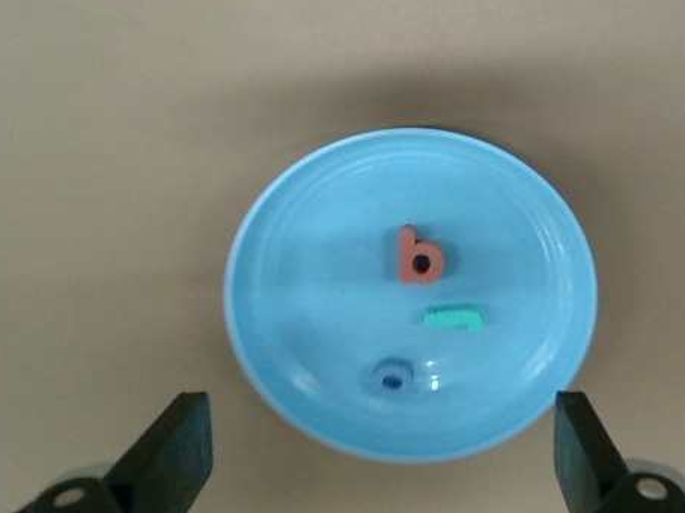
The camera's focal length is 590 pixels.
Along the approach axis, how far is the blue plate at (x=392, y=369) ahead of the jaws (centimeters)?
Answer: 17 cm
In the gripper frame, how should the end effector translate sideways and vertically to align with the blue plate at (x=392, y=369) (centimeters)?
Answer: 1 cm left, 6 cm down
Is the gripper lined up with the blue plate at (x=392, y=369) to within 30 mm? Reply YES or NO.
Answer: NO
